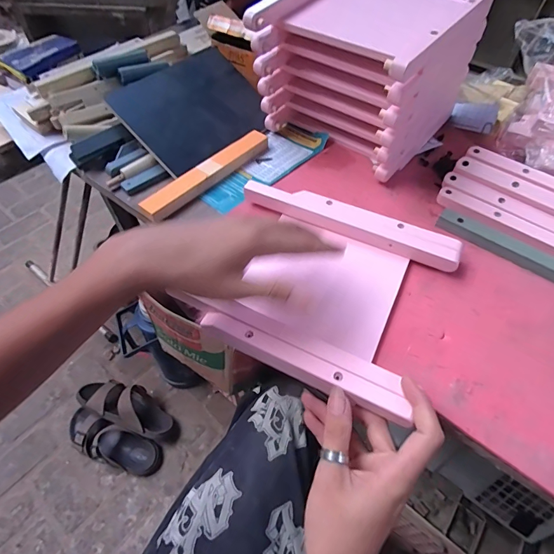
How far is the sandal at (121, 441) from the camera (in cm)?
94.9
